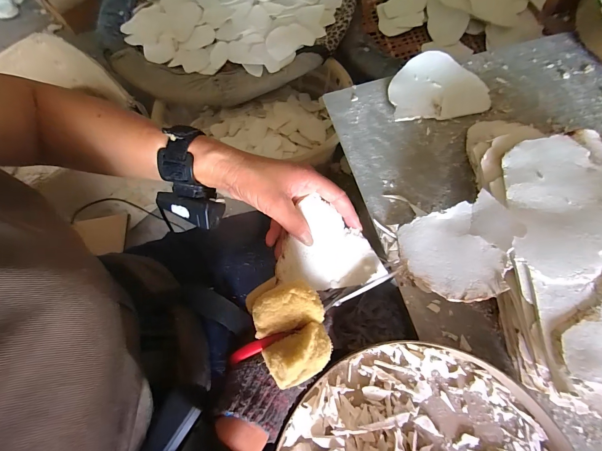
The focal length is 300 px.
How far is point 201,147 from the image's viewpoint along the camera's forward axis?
0.908 ft

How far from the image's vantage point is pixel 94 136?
271 millimetres

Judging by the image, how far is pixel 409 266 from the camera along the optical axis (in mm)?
384

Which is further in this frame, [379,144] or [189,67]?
[189,67]

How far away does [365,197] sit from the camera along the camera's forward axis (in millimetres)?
436

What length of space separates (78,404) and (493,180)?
43.3 cm

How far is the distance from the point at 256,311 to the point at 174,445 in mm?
120

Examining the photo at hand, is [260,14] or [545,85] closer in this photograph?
[545,85]

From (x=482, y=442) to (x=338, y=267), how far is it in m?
0.245

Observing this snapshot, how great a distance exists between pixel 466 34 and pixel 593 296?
87.2 centimetres

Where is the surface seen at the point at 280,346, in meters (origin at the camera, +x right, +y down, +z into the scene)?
(-0.016, 0.098, 0.240)

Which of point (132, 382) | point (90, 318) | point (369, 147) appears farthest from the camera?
point (369, 147)

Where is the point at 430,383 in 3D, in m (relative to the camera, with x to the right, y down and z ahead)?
(0.149, 0.181, 0.340)

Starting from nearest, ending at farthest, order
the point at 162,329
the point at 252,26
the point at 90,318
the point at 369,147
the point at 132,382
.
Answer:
the point at 90,318
the point at 132,382
the point at 162,329
the point at 369,147
the point at 252,26

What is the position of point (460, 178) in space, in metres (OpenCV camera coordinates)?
(0.233, -0.068, 0.432)

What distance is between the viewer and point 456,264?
1.142 feet

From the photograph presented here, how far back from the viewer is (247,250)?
1.441 ft

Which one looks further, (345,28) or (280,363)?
(345,28)

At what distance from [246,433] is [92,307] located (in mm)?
149

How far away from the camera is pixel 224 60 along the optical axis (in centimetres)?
90.2

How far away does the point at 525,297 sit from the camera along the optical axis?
11.67 inches

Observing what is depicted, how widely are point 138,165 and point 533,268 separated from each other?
0.408 m

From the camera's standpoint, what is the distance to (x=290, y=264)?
315 millimetres
